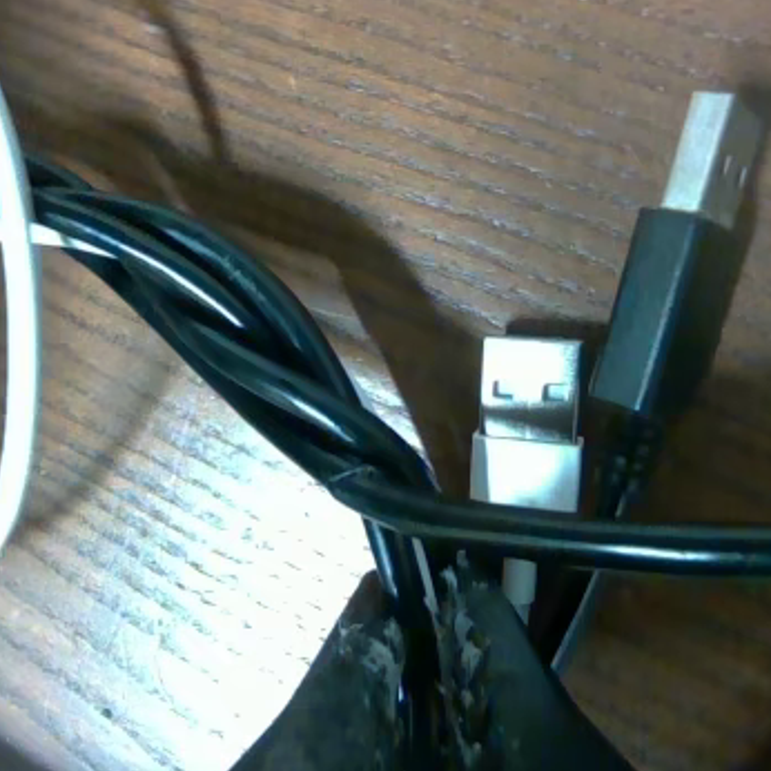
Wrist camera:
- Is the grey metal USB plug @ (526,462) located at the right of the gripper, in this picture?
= Yes
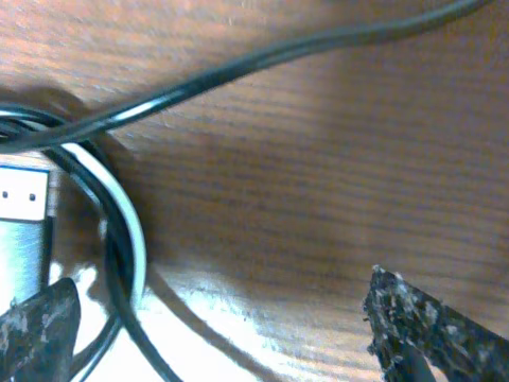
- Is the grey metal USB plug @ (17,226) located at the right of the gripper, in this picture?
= No
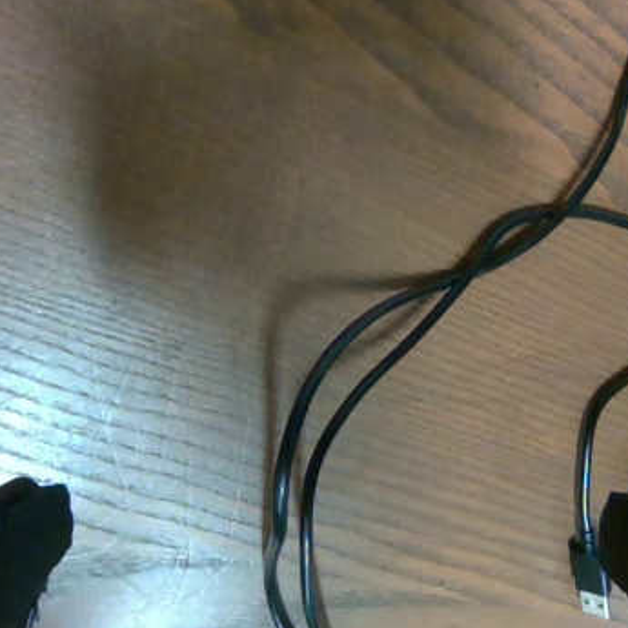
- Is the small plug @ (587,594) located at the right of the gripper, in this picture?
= Yes
